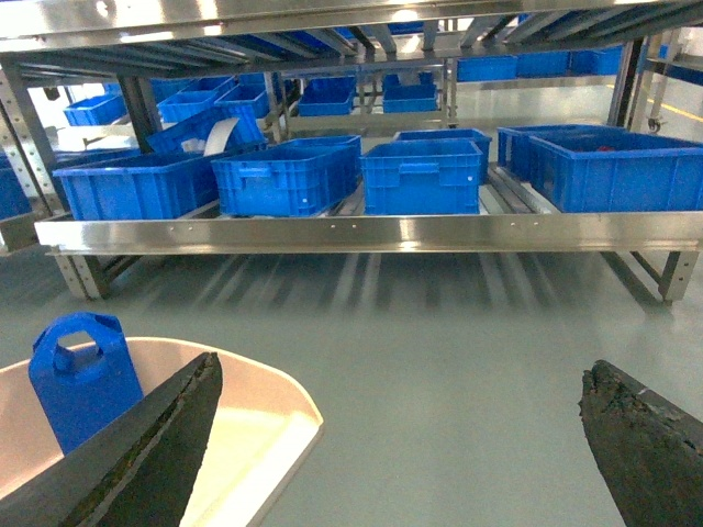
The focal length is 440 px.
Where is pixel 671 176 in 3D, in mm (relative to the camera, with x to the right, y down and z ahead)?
(766, -236, 1066)

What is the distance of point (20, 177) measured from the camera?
138.5 centimetres

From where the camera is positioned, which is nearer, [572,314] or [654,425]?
[654,425]

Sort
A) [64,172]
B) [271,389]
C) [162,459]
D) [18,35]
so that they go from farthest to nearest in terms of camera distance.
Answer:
[64,172] → [18,35] → [271,389] → [162,459]

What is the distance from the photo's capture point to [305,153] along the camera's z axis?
1.609 metres

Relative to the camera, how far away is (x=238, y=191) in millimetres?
1294

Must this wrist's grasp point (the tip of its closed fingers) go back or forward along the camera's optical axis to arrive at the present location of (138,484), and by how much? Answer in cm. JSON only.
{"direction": "back", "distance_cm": 3.0}

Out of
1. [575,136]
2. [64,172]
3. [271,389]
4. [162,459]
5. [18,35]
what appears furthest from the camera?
[575,136]

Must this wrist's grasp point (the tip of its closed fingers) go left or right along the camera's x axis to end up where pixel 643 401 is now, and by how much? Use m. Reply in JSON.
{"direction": "right", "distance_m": 0.045}

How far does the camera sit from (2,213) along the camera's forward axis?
142.4cm

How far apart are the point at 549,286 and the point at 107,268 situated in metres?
1.644

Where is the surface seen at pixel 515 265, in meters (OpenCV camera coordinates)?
(0.589, -0.027, 1.645)

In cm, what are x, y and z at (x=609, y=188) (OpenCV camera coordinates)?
(62.8, -21.2, 109.4)

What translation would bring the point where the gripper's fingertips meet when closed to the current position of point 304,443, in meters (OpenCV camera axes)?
(-0.039, 0.074, 0.146)

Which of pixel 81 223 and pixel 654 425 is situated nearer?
pixel 654 425

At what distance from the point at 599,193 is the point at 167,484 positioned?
1.232 m

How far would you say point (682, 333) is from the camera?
4.069 ft

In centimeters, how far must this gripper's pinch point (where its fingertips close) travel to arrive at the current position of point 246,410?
20.2

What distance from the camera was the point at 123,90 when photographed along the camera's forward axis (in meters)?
1.787

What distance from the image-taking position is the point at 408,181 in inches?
45.86

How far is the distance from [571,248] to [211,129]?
1338 millimetres

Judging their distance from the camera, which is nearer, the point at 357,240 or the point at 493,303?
the point at 357,240

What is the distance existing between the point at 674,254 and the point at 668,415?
1500mm

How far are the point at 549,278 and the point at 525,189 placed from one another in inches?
13.26

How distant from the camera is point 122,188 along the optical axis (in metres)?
1.241

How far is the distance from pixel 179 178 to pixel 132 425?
1325 millimetres

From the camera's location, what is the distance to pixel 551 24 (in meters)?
1.485
